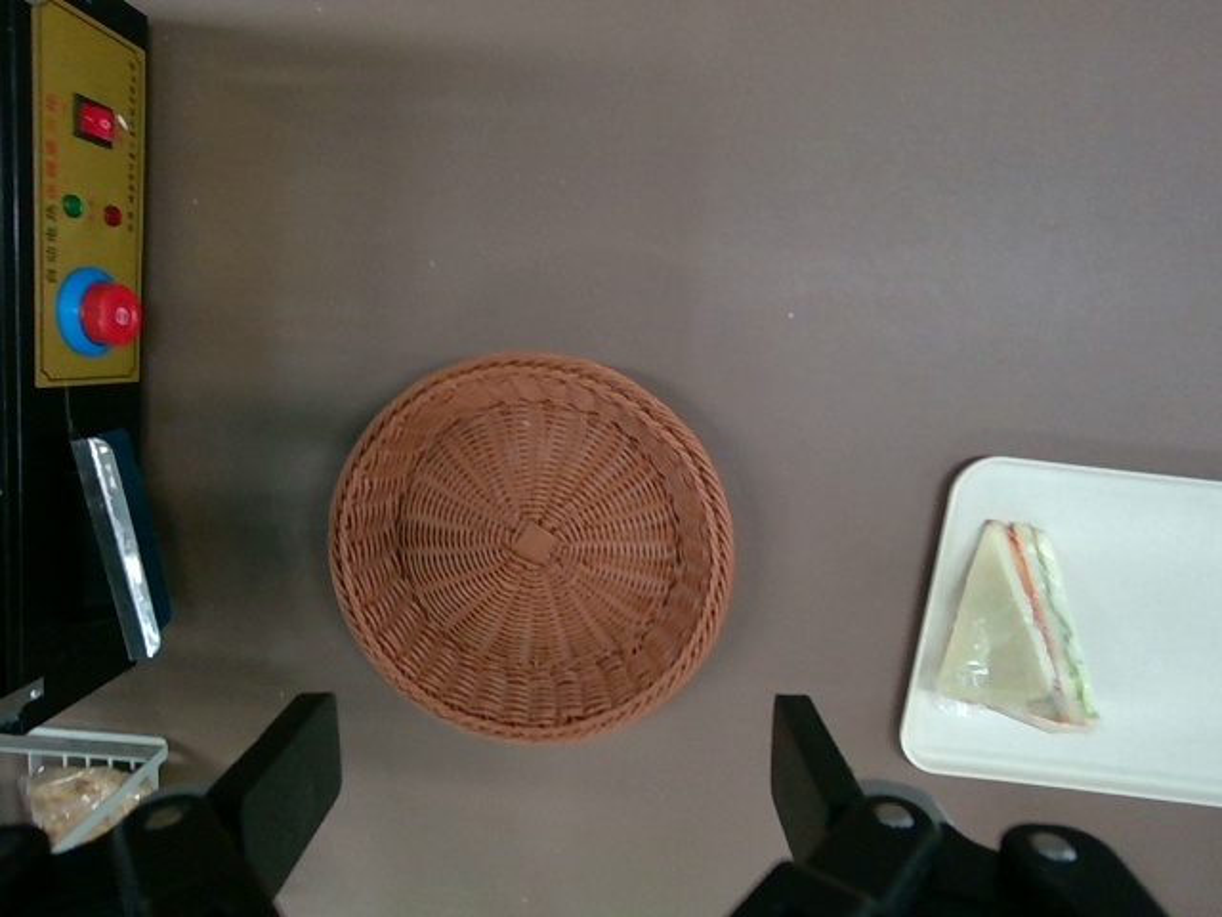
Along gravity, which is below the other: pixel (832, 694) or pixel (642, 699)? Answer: pixel (832, 694)
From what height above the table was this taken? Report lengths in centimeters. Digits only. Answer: 56.2
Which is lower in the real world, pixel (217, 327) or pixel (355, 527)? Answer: pixel (217, 327)
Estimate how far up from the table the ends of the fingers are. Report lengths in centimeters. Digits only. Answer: 41.2
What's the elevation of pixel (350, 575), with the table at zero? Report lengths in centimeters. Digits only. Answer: 5.2
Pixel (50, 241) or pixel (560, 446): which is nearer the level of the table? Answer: pixel (560, 446)
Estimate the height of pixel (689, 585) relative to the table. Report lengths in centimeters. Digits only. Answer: 3.2
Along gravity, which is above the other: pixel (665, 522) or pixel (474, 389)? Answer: pixel (474, 389)
